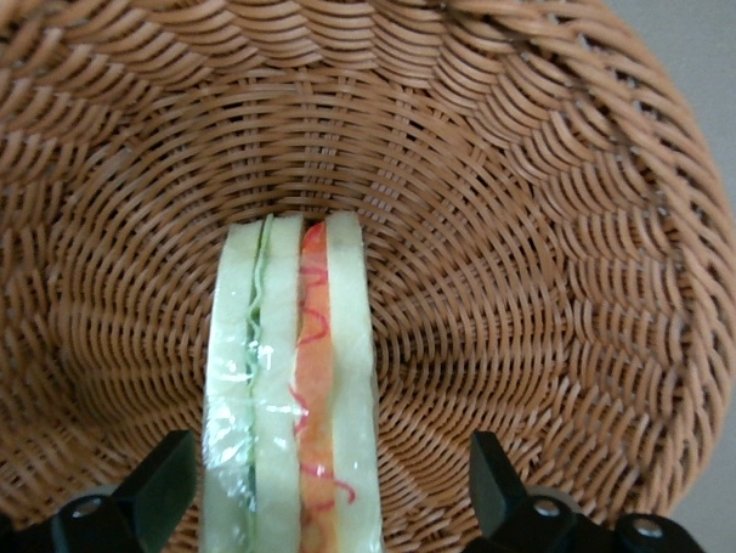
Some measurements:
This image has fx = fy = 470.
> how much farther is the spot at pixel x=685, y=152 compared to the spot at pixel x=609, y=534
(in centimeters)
2.7 centimeters
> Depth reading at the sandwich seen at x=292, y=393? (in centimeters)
13.5 centimeters
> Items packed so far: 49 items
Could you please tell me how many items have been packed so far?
So far, 49 items have been packed.
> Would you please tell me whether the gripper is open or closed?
The gripper is open.
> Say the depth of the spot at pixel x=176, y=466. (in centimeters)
13.4 centimeters
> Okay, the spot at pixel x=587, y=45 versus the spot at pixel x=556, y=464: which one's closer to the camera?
The spot at pixel x=587, y=45
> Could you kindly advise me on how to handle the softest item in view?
Please grip the wrapped sandwich gently by its sides so that it isn't squashed.
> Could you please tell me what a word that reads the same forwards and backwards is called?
It is called a palindrome.
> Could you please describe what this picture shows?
A sandwich in clear wrapping sits in a round woven wicker basket, with two dark gripper fingers reaching in from the bottom of the view.
